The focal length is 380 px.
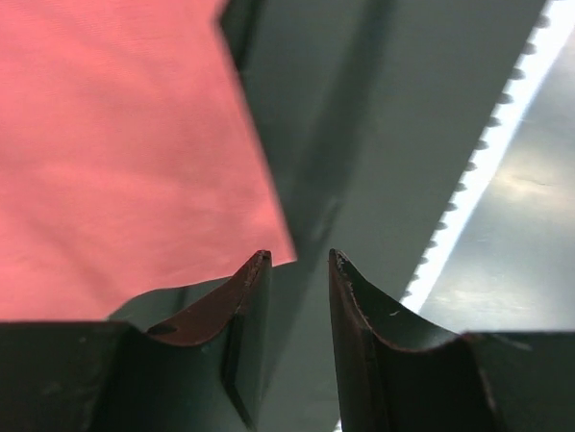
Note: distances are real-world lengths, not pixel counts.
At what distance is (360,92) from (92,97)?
0.11 metres

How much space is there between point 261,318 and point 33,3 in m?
0.14

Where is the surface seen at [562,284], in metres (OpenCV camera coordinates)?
(0.164, 0.041, 0.218)

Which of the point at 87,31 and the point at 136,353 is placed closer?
the point at 136,353

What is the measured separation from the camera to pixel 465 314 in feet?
0.72

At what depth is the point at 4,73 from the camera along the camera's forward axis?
151 mm

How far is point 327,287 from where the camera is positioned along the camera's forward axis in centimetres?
20.3

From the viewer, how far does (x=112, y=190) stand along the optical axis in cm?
17.2

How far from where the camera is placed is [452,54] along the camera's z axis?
15.8 cm

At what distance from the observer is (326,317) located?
21.1 centimetres

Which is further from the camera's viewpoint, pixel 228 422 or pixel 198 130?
pixel 198 130

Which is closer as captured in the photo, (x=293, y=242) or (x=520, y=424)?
(x=520, y=424)

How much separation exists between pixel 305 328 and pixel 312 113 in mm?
119

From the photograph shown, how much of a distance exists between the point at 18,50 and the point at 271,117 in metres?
0.10

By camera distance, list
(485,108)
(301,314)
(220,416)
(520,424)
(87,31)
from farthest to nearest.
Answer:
1. (301,314)
2. (485,108)
3. (87,31)
4. (220,416)
5. (520,424)

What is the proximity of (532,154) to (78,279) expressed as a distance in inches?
9.30

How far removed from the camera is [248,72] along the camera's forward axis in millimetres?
157

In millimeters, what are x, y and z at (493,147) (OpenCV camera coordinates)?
(100, -33, 178)

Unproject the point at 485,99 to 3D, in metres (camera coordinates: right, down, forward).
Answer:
(0.090, -0.053, 0.167)

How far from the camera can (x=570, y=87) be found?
170mm

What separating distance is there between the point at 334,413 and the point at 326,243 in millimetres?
128

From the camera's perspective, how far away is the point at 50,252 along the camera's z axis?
0.605ft

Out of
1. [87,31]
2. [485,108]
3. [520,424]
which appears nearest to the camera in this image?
[520,424]
